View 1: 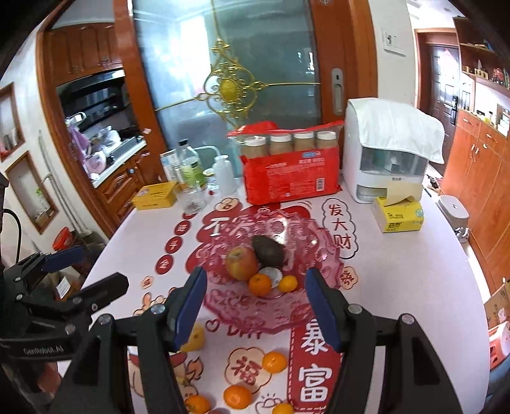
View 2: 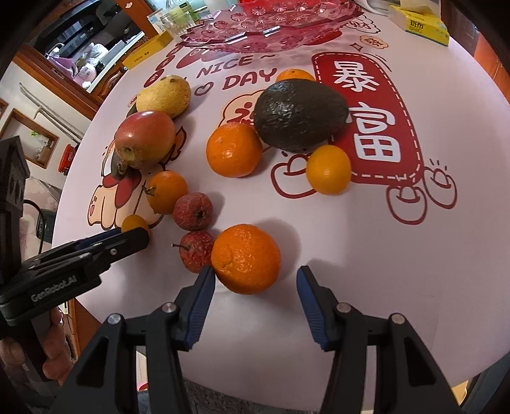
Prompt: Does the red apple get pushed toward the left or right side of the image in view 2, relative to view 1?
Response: Left

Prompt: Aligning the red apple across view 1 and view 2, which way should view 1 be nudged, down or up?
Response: Up

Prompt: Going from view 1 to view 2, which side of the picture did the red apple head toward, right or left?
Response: Left

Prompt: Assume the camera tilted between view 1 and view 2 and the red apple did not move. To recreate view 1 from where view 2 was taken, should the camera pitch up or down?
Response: Up

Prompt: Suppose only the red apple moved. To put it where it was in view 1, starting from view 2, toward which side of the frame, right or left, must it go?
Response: Right

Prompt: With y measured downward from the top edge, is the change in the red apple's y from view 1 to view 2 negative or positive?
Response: Negative

